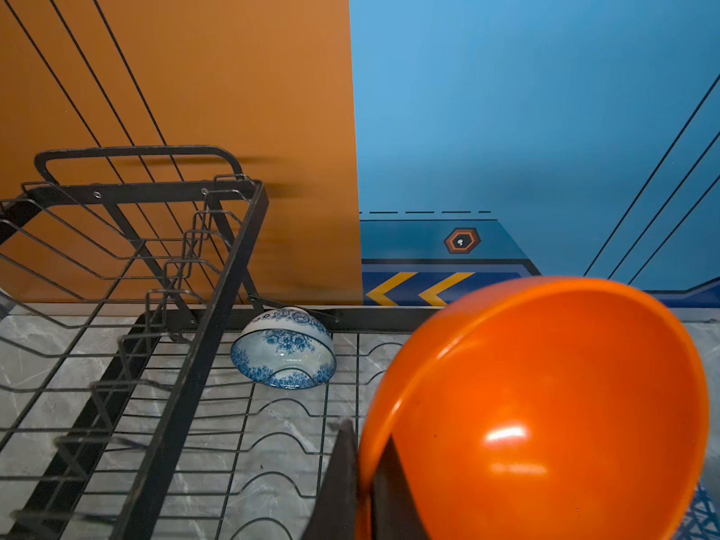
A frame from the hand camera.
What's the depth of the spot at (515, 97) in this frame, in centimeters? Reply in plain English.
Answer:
The camera is 27.6 cm from the spot at (515, 97).
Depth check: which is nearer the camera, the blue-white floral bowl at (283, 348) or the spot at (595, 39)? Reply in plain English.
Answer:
The spot at (595, 39), by the look of it.
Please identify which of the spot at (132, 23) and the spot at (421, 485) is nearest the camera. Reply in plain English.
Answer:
The spot at (421, 485) is in front.
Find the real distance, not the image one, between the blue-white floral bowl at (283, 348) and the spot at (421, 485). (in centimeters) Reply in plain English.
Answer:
That's roughly 29.7 cm.
